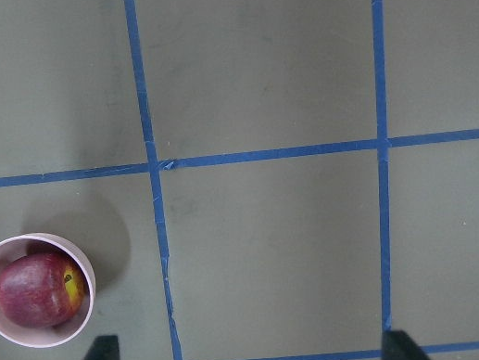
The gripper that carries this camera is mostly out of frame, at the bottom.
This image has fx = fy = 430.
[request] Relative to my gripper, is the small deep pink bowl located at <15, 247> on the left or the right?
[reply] left
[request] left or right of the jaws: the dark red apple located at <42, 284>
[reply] left
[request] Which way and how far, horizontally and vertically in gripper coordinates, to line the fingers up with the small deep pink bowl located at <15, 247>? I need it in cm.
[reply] left 21.8 cm and down 3.1 cm
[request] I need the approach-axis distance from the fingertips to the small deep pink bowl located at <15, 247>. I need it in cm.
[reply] around 27.1 cm
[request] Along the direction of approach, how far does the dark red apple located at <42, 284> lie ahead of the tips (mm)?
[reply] around 245 mm
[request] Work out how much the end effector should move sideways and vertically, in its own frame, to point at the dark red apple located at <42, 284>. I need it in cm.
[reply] left 18.1 cm and down 6.1 cm
